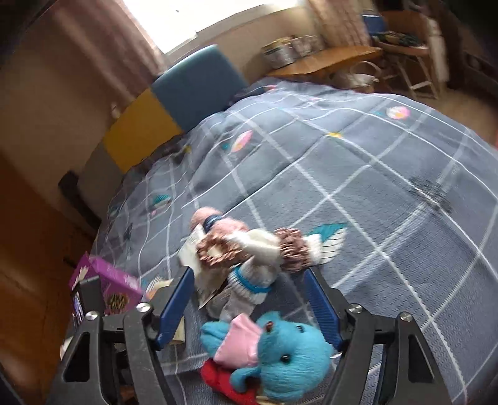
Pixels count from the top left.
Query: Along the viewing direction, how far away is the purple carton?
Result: Roughly 30.3 cm
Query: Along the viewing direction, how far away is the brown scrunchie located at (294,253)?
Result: Roughly 18.3 cm
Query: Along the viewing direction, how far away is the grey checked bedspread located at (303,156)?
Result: Roughly 31.9 cm
